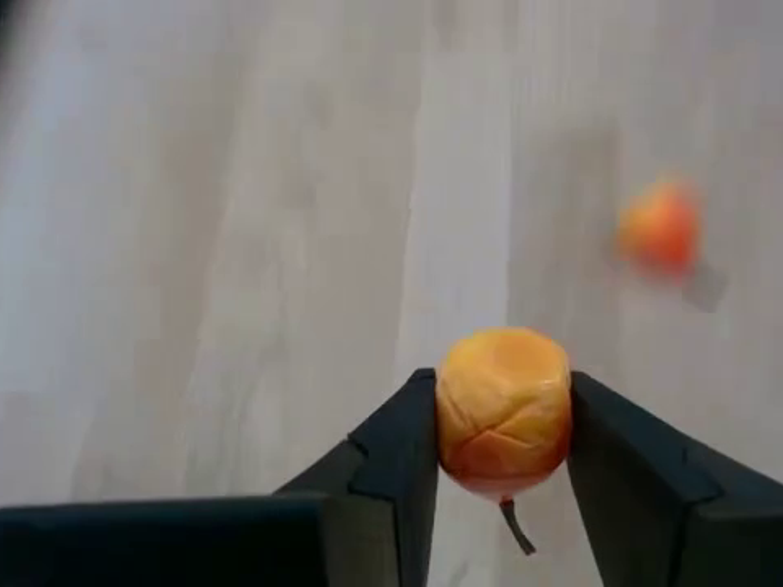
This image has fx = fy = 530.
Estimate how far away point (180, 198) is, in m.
0.257
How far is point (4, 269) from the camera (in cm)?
26.0
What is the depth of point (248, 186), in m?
0.254
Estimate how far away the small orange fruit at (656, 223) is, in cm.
20.4
